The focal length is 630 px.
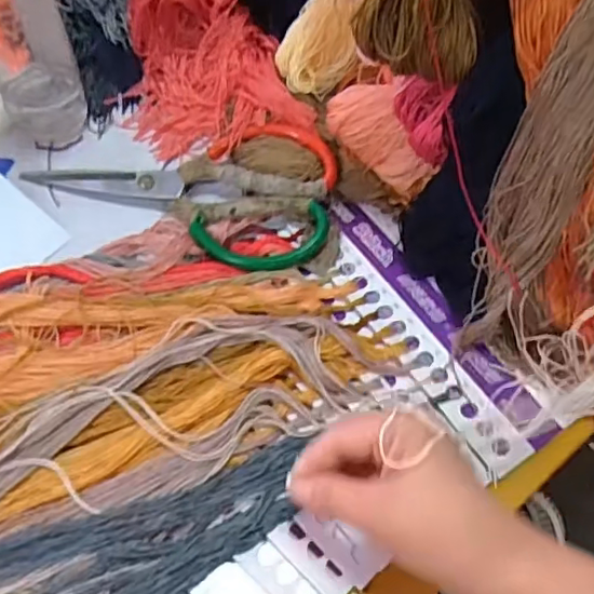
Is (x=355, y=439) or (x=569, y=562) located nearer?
(x=569, y=562)

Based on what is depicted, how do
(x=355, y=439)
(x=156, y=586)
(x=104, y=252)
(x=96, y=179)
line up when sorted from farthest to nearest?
(x=96, y=179)
(x=104, y=252)
(x=156, y=586)
(x=355, y=439)

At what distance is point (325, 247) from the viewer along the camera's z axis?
42.4 cm

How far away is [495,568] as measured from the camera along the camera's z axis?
0.242 meters

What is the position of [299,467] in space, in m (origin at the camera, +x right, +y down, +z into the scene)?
(0.001, 0.080, 0.295)

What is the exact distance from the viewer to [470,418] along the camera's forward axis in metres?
0.366

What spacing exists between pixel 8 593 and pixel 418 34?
34.5 centimetres

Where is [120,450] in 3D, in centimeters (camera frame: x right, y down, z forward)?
(-9.7, 8.4, 34.3)

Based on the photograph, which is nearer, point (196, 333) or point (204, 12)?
point (196, 333)

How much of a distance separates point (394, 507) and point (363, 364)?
0.422 ft

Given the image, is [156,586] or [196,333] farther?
[196,333]

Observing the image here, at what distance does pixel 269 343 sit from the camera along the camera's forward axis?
1.233ft

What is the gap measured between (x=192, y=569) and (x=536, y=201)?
26.2 centimetres

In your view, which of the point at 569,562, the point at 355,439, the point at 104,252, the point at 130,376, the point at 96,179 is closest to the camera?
the point at 569,562

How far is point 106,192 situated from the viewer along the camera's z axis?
0.452 metres

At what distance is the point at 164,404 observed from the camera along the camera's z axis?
35.8 cm

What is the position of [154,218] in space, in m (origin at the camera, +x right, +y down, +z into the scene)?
(-0.099, -0.055, 0.436)

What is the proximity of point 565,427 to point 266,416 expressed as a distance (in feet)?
0.579

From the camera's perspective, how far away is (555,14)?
0.287m

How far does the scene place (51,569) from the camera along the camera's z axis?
31.4 centimetres

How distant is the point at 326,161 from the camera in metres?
0.430

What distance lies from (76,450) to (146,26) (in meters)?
0.313

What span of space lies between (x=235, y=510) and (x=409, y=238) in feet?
0.652
